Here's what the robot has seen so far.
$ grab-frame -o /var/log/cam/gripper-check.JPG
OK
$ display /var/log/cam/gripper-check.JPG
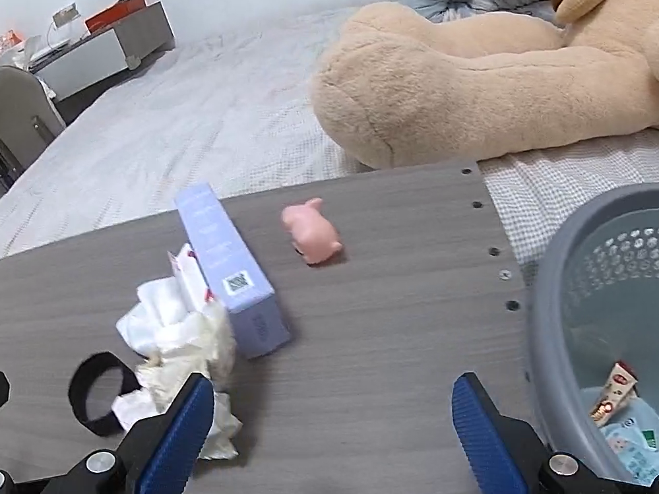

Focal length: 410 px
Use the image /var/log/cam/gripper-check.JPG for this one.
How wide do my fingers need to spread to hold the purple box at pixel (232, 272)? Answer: 3.2 centimeters
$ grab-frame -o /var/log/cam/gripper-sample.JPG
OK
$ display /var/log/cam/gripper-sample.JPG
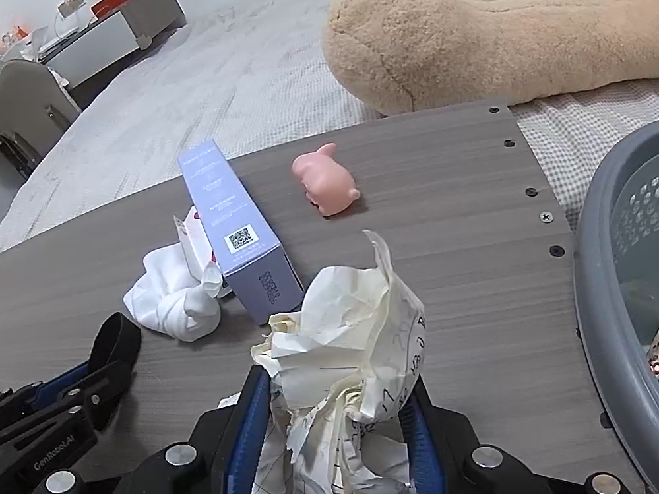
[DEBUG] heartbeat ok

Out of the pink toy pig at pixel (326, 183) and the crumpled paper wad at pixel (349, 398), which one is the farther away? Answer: the pink toy pig
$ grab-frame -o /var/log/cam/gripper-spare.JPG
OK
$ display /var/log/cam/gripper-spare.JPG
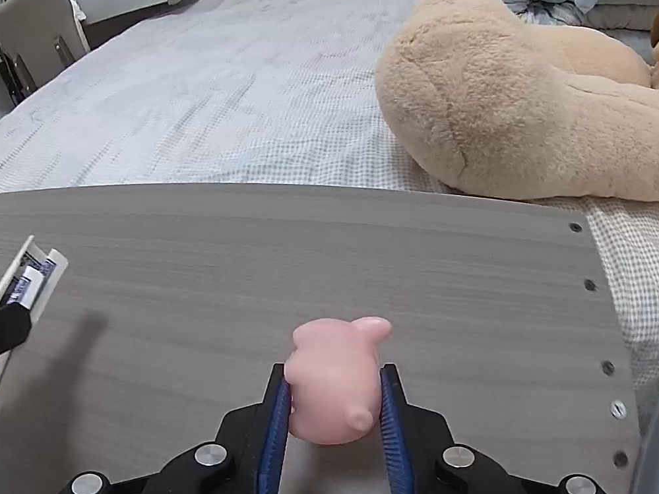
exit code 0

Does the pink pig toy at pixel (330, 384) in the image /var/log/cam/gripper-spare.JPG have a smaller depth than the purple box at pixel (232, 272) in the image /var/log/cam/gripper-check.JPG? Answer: yes
